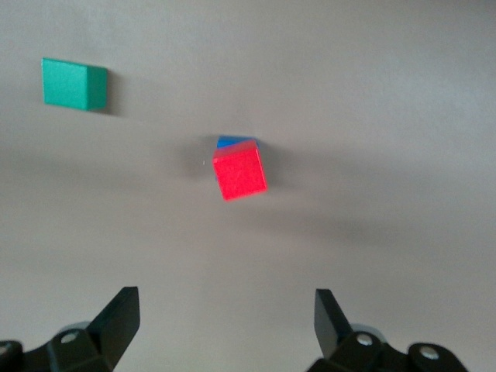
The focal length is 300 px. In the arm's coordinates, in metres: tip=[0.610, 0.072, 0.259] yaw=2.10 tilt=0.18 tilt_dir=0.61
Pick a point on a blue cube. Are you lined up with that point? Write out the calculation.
Blue cube: at (234, 140)
Going straight down, the gripper lands at: (236, 196)
Gap right in the image ~ -0.003 m
Gap up in the image ~ 0.053 m
Image right, in the arm's axes = (cos(yaw), sin(yaw)) = (cos(2.10), sin(2.10)) = (-0.505, 0.863)
Image up, in the arm's axes = (-sin(yaw), cos(yaw)) = (-0.863, -0.505)
Move = gap right * image right + gap up * image up = -0.003 * (-0.505, 0.863) + 0.053 * (-0.863, -0.505) = (-0.044, -0.029) m
Goal = tip + move = (0.610, 0.072) + (-0.044, -0.029) = (0.566, 0.043) m
Length of the move = sqrt((-0.044)**2 + (-0.029)**2) = 0.053 m
Lined up (within 0.02 m)? 0.053 >= 0.02, so no
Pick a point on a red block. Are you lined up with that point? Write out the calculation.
Red block: at (240, 173)
Going straight down, the gripper lands at: (236, 196)
Gap right in the image ~ 0.005 m
Gap up in the image ~ 0.026 m
Image right, in the arm's axes = (cos(yaw), sin(yaw)) = (cos(2.10), sin(2.10)) = (-0.505, 0.863)
Image up, in the arm's axes = (-sin(yaw), cos(yaw)) = (-0.863, -0.505)
Move = gap right * image right + gap up * image up = 0.005 * (-0.505, 0.863) + 0.026 * (-0.863, -0.505) = (-0.025, -0.009) m
Goal = tip + move = (0.610, 0.072) + (-0.025, -0.009) = (0.585, 0.063) m
Length of the move = sqrt((-0.025)**2 + (-0.009)**2) = 0.027 m
Lined up (within 0.02 m)? 0.027 >= 0.02, so no
